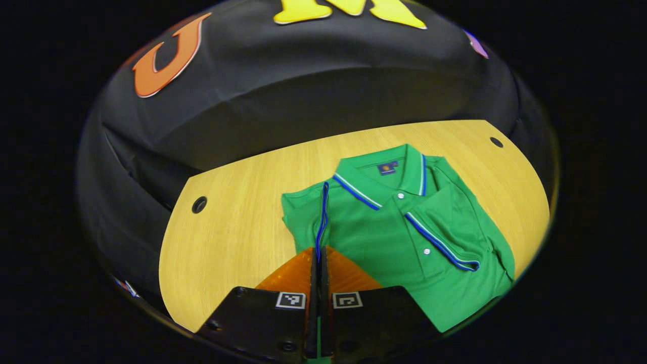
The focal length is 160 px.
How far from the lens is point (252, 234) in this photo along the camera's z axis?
22.8cm

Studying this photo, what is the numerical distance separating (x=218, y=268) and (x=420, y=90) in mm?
577

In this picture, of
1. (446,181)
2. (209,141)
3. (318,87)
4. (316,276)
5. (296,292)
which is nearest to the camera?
(296,292)

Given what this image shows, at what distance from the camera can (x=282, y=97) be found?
0.267 metres

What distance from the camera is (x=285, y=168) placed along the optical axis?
0.318m

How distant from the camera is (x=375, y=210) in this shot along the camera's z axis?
8.40 inches

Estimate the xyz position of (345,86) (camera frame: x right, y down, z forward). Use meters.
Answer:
(0.046, -0.219, 0.260)

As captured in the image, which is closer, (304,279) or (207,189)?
(304,279)

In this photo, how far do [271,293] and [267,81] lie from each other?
339 millimetres

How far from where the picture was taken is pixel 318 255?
0.421 ft

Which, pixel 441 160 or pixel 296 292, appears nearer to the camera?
pixel 296 292

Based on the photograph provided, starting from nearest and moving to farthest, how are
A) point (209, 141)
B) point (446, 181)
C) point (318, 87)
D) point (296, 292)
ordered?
point (296, 292), point (446, 181), point (318, 87), point (209, 141)

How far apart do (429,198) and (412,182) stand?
0.042 m

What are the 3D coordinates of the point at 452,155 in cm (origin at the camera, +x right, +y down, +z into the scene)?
(26.1, -6.8, 24.0)

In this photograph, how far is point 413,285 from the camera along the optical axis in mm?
128

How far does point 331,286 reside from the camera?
79mm

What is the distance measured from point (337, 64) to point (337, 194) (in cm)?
27.2

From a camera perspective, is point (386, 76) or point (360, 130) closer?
point (386, 76)

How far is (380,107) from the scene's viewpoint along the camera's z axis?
0.992ft

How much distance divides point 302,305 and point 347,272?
0.163 ft

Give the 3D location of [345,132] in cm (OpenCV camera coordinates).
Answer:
(5.5, -13.9, 35.4)

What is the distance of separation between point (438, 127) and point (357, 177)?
285 millimetres

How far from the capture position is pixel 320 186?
264 millimetres
